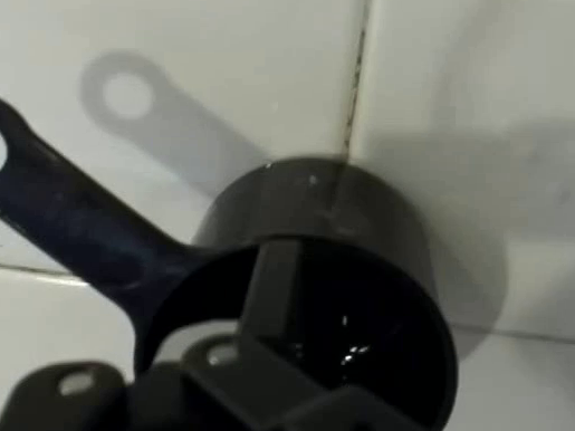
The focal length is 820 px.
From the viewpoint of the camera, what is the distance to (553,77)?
0.22m

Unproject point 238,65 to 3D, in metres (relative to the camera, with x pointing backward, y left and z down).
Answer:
(-0.227, 0.013, -0.042)

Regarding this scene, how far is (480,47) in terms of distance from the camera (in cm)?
21.8

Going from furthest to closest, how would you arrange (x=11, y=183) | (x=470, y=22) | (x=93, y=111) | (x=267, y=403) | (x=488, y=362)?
(x=488, y=362)
(x=93, y=111)
(x=470, y=22)
(x=11, y=183)
(x=267, y=403)

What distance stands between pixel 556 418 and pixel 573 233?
0.07 m

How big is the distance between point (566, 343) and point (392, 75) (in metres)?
0.11

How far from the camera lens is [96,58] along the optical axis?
0.23 m

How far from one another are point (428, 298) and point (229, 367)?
0.291 ft

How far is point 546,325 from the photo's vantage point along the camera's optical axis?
25.5 centimetres

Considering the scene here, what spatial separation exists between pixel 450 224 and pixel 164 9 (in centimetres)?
10.2

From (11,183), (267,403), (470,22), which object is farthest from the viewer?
(470,22)

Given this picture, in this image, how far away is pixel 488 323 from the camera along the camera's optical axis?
0.841 feet

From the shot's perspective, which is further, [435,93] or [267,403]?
[435,93]

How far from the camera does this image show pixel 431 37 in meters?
0.22

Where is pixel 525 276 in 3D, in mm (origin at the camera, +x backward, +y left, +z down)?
(-248, -73, 19)

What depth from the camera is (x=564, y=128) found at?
226 millimetres

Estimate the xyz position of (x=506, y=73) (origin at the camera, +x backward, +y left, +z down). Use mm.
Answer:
(-220, -61, -39)

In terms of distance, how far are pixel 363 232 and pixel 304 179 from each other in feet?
0.10

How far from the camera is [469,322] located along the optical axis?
0.843 feet

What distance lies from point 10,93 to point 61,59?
1.9cm

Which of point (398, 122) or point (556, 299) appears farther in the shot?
point (556, 299)

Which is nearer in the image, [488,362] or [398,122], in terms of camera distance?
[398,122]

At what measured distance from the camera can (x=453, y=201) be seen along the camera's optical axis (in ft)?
0.78
